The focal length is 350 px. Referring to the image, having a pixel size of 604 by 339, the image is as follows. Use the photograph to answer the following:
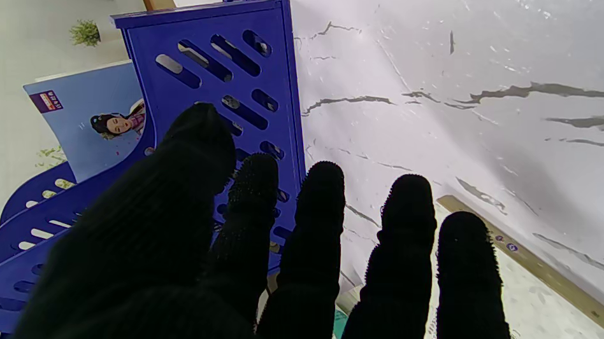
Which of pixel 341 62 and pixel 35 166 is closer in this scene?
pixel 341 62

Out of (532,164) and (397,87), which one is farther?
(397,87)

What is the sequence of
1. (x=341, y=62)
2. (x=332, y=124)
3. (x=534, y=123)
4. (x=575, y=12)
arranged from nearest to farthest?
(x=575, y=12) < (x=534, y=123) < (x=341, y=62) < (x=332, y=124)

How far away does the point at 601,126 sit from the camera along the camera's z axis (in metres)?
0.112

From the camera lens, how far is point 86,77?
0.327 m

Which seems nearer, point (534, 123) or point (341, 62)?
point (534, 123)

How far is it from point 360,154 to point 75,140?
0.987ft

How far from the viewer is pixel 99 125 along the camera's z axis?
35.7 centimetres

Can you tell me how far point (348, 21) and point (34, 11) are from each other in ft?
3.330

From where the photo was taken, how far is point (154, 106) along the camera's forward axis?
25.6 cm

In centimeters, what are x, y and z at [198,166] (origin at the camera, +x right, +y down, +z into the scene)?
(-2.2, -0.1, 7.5)

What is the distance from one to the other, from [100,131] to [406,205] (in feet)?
1.134

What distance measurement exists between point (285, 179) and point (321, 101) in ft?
0.300

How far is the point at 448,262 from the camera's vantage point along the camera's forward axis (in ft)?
0.386

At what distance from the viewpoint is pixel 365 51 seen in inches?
8.03

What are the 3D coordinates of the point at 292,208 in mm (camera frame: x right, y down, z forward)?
(-10, 38, 345)

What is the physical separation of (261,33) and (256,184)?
178mm

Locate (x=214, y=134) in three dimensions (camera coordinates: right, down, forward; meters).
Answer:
(-0.021, -0.009, 0.085)

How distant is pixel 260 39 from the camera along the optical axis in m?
0.273

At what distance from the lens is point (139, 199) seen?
0.065 m

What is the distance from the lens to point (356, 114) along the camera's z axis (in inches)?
9.14

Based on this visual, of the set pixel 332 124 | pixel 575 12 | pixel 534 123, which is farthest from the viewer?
pixel 332 124

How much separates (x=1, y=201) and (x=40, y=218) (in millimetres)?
387
